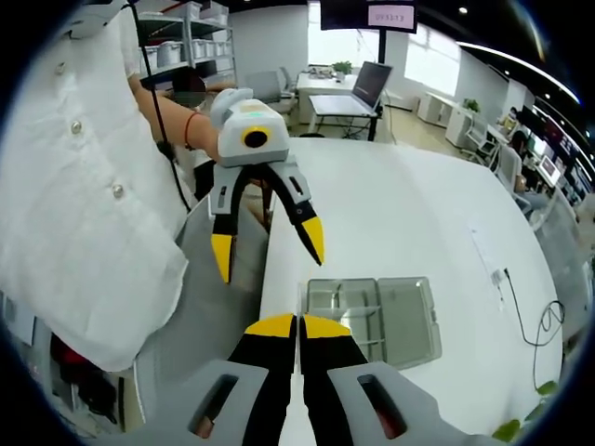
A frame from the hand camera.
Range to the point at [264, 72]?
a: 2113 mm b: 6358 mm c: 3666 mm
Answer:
a
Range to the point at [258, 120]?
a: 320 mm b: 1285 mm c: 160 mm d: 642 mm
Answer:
c
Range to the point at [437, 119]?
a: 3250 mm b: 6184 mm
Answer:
a
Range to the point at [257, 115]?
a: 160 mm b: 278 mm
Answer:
a
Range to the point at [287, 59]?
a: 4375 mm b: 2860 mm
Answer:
b
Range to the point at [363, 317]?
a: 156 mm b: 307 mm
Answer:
b
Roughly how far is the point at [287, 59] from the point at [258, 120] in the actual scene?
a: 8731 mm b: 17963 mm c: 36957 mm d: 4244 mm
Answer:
d
